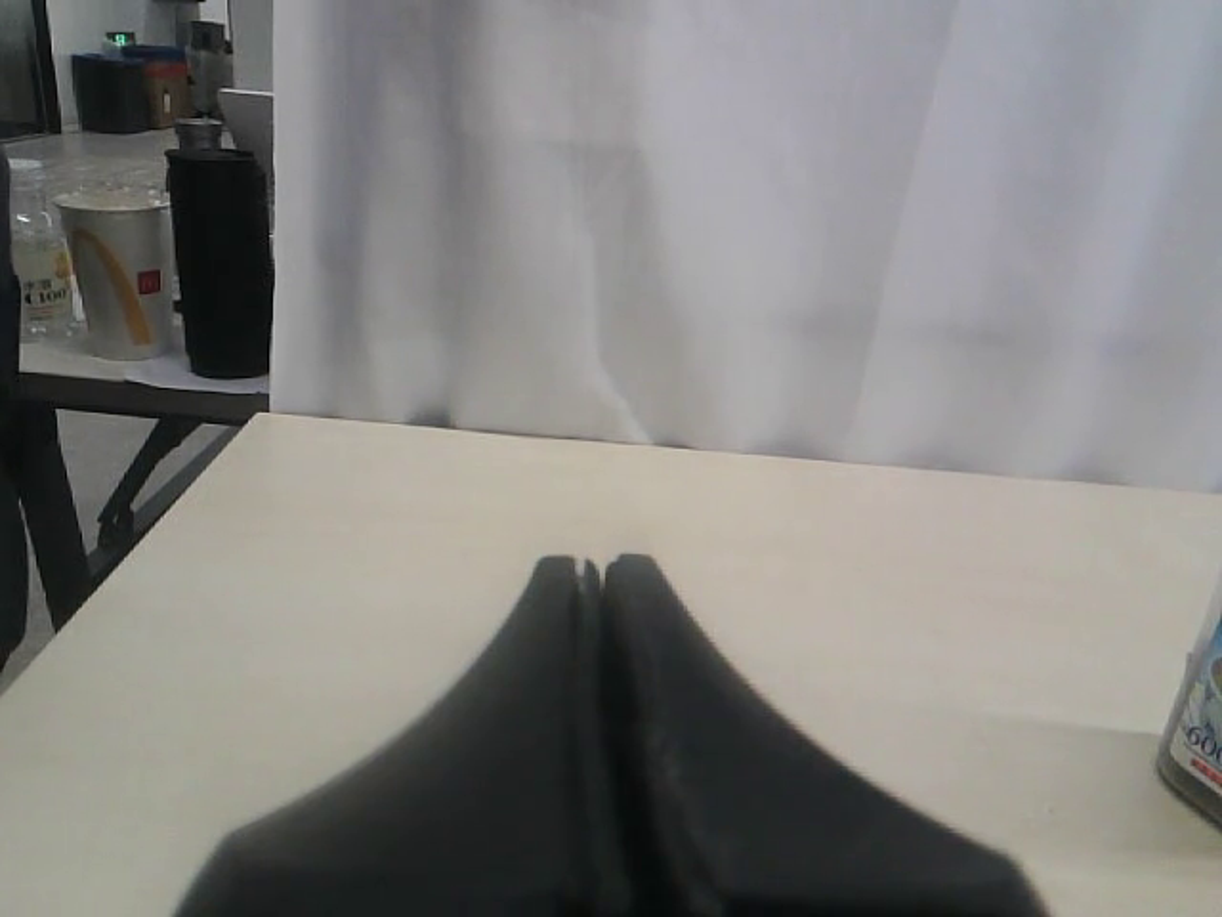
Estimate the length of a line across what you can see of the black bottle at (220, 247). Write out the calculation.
True span ~ 22.1 cm
Opposite edges: (212, 119), (229, 379)
Span in pixels = sqrt((229 - 212)**2 + (379 - 119)**2) = 261 px
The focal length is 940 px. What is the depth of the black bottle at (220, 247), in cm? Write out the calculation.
Distance from the camera = focal length * true span / span in pixels = 940 * 22.1 / 261 = 79.6 cm
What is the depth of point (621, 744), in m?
0.092
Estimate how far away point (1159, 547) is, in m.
0.634
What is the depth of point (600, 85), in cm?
60.3
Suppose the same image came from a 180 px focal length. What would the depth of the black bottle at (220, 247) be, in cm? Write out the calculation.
Distance from the camera = focal length * true span / span in pixels = 180 * 22.1 / 261 = 15.2 cm
